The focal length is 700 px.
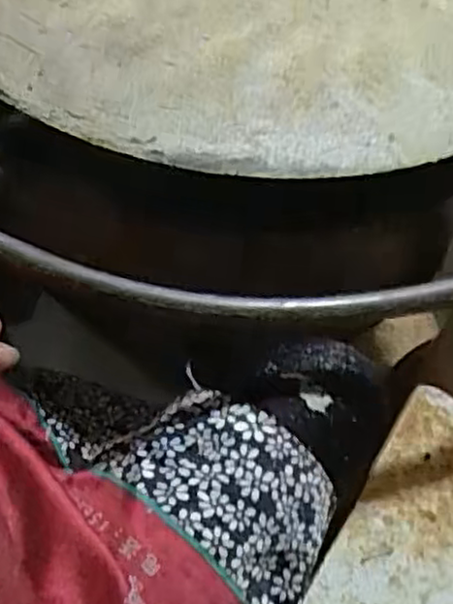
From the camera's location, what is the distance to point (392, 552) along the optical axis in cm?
54.0

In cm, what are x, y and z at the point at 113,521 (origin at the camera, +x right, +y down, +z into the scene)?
(-7.2, 14.0, 44.7)

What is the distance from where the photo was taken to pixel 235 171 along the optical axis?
0.48 m

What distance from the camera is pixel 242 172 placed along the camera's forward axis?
48.3 cm

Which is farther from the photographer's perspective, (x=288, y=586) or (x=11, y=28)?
(x=11, y=28)

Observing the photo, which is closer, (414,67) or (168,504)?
(168,504)

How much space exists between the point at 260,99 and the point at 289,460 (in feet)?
0.86

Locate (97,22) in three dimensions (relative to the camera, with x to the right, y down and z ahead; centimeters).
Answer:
(-9.8, -21.3, 54.0)

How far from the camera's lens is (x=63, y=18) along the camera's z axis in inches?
21.11

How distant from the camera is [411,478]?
22.36 inches

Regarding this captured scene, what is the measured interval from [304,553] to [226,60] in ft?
1.19

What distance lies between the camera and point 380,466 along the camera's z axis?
1.869 ft

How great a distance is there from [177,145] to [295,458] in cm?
23.0

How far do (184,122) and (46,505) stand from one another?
277mm

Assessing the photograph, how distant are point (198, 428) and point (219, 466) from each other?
1.35 inches

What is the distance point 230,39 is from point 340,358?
258 mm

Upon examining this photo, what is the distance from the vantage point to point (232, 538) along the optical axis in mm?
445

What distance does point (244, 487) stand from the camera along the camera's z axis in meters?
0.46

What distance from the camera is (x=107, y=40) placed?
20.94 inches

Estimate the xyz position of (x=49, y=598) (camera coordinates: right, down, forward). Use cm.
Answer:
(-10.3, 17.3, 40.6)
